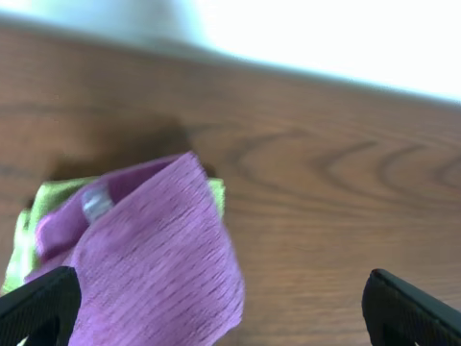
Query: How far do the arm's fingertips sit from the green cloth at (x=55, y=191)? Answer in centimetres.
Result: 17.9 cm
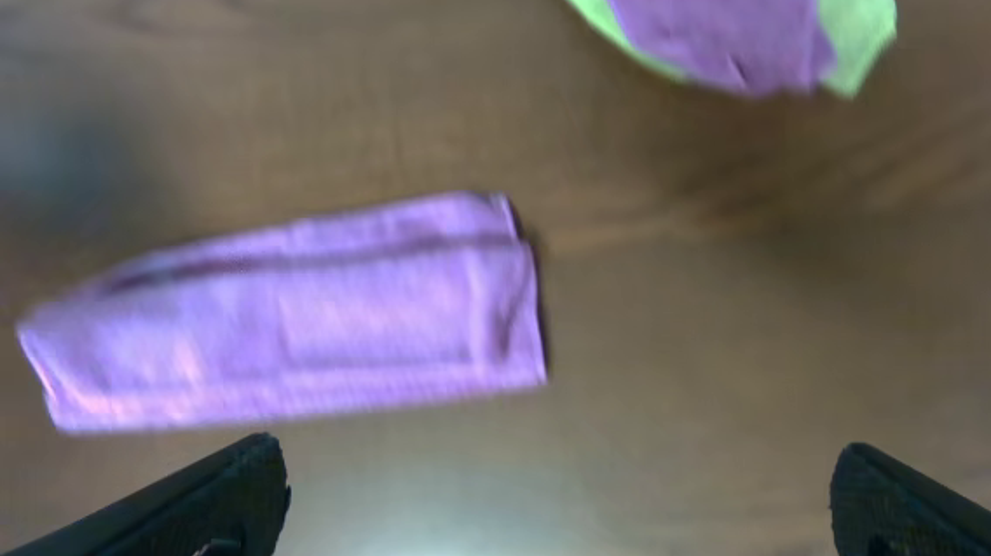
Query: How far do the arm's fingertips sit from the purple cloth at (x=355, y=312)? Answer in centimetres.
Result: 27.0 cm
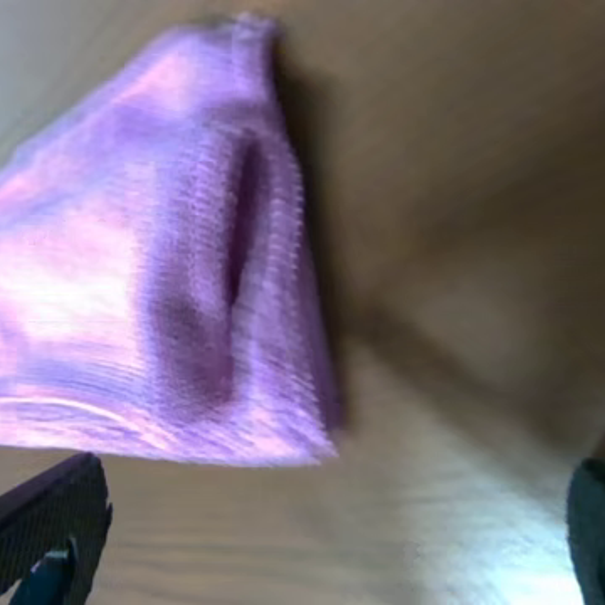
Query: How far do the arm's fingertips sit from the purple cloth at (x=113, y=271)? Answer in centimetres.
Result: 11.0 cm
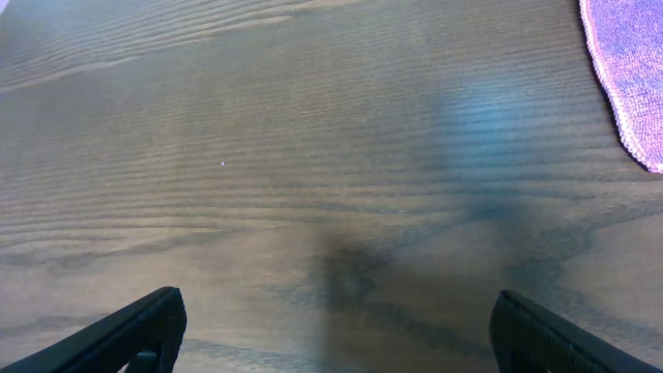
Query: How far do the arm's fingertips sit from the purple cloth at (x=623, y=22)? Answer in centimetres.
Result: 22.4 cm
